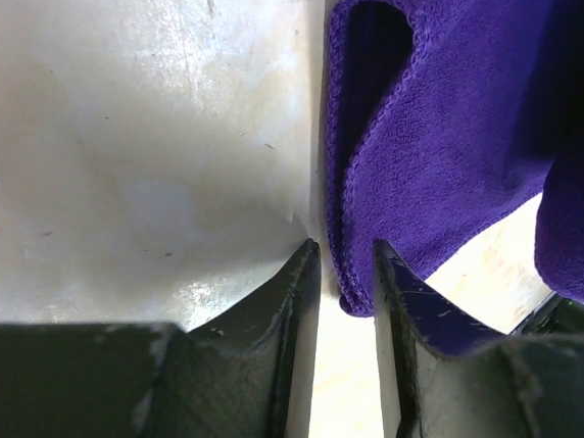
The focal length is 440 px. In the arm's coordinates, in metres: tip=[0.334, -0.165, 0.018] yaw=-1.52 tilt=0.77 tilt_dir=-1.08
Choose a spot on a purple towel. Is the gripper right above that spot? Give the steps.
Purple towel: at (558, 67)
Spot straight below the gripper: (345, 250)
Gap right in the picture ≈ 0.108 m
Gap up in the picture ≈ 0.044 m
Picture right, in the arm's axes = (cos(yaw), sin(yaw)) = (cos(-1.52), sin(-1.52)) = (0.051, -0.999)
Picture up, in the arm's axes = (-sin(yaw), cos(yaw)) = (0.999, 0.051)
Move = gap right × picture right + gap up × picture up = 0.108 × (0.051, -0.999) + 0.044 × (0.999, 0.051) = (0.049, -0.106) m
Goal = tip + move = (0.334, -0.165) + (0.049, -0.106) = (0.383, -0.271) m
Length of the move = √(0.049² + (-0.106)²) = 0.117 m
Lined up (within 0.02 m)? 0.117 ≥ 0.02, so no
